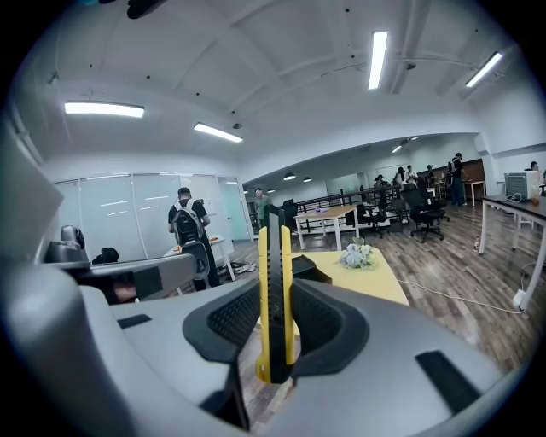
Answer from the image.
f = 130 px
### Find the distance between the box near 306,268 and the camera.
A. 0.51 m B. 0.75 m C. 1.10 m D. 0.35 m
A

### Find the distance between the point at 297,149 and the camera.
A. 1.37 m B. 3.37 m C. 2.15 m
B

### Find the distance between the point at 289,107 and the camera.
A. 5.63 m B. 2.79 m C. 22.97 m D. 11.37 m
B

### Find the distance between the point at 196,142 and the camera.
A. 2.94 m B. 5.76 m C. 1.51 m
A

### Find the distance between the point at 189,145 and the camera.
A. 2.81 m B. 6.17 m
A

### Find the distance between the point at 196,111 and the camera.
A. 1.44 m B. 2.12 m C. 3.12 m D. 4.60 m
B

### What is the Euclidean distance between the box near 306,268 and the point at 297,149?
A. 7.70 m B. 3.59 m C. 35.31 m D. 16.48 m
B

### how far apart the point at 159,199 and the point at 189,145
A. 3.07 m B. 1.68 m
B

